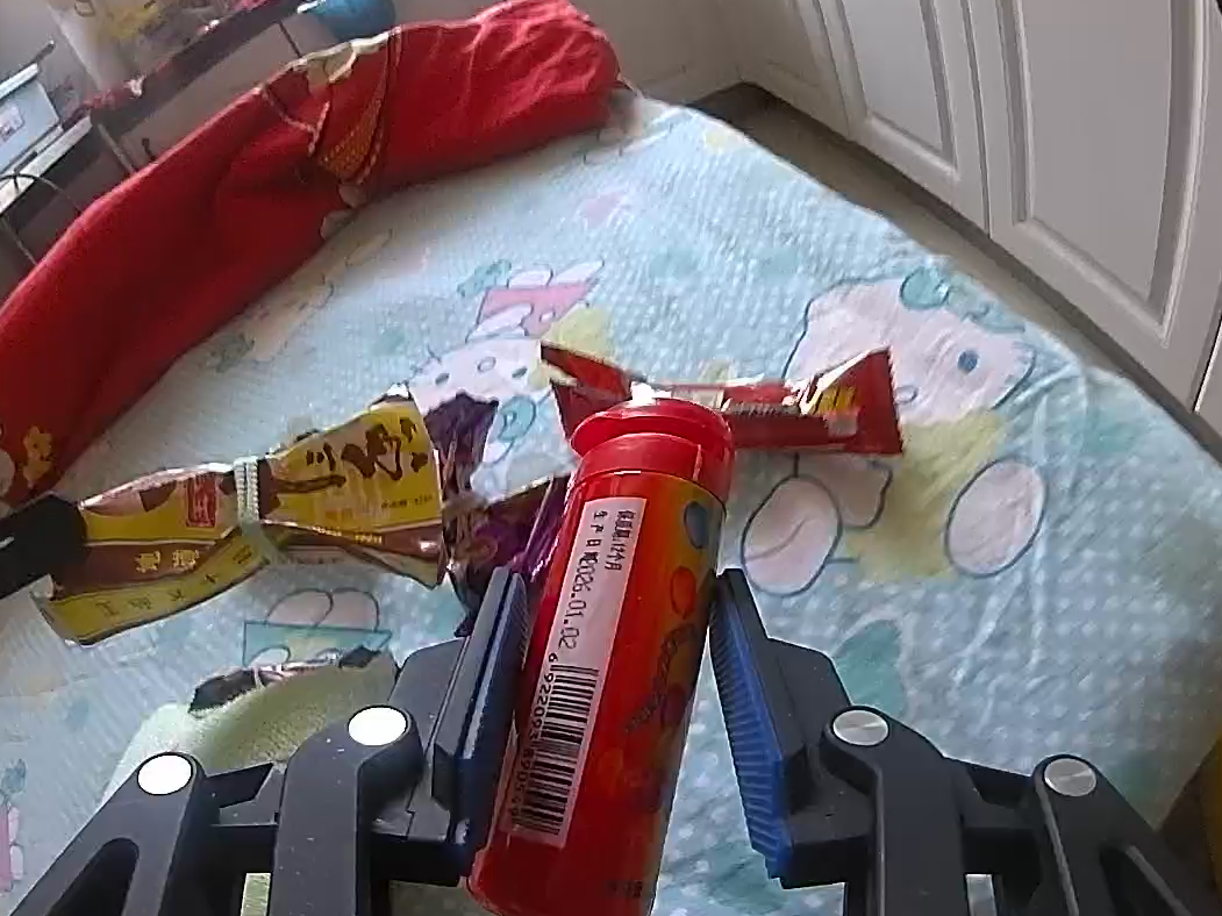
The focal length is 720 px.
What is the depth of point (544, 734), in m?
0.10
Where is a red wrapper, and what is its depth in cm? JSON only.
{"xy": [845, 405], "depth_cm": 19.2}
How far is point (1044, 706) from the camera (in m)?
0.13
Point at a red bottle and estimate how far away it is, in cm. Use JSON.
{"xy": [620, 625], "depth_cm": 10.5}
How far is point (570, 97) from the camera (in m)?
0.39
